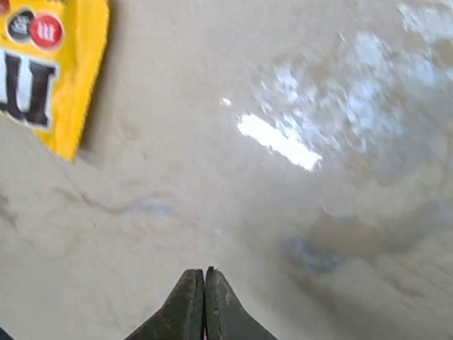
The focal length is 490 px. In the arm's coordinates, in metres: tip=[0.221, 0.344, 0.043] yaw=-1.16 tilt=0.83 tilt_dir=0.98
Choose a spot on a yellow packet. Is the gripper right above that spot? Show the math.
Yellow packet: pixel (20, 47)
Spot straight below the gripper: (250, 255)
Error right in the image ≈ -0.085 m
Error up in the image ≈ 0.075 m
Image right, in the arm's axes = (cos(yaw), sin(yaw)) = (cos(-1.16), sin(-1.16)) = (0.399, -0.917)
Image up, in the arm's axes = (-sin(yaw), cos(yaw)) = (0.917, 0.399)
Move = error right * image right + error up * image up = -0.085 * (0.399, -0.917) + 0.075 * (0.917, 0.399) = (0.035, 0.108) m
Goal = tip + move = (0.221, 0.344) + (0.035, 0.108) = (0.256, 0.452) m
Length of the move = sqrt(0.035^2 + 0.108^2) = 0.114 m
Lined up (within 0.02 m)? 0.114 >= 0.02, so no
